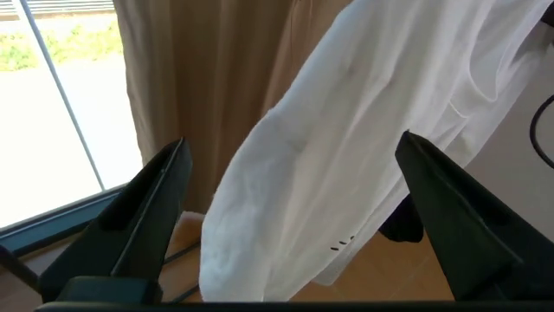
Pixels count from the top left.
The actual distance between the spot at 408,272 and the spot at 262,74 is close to 1.25 metres.
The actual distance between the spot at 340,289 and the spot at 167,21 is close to 1.26 metres.
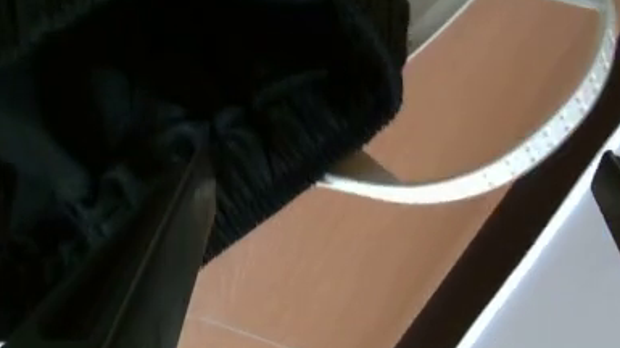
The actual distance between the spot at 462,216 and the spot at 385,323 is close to 0.19 metres.
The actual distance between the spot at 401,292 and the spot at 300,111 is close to 0.58 metres.
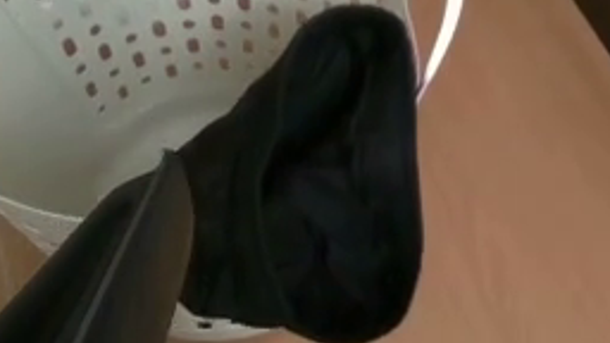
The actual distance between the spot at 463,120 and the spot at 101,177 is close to 0.46 metres.
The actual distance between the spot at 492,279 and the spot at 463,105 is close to 0.26 metres.
